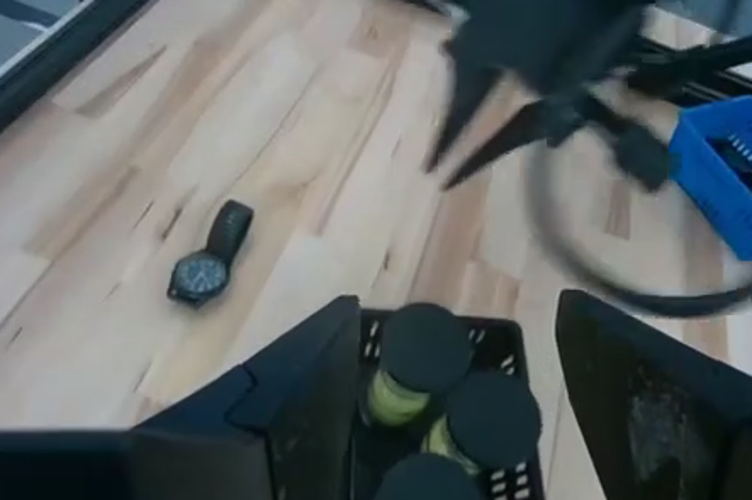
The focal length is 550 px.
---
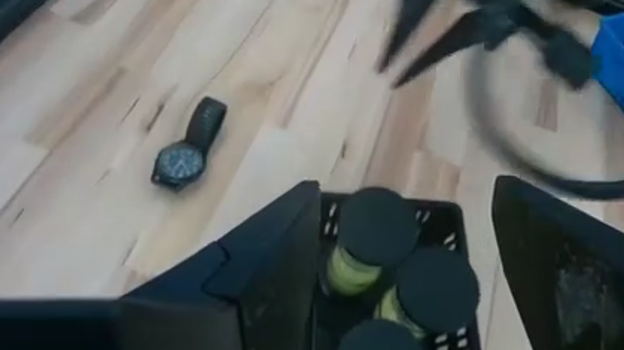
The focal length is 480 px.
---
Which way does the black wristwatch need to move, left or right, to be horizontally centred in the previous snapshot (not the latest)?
right
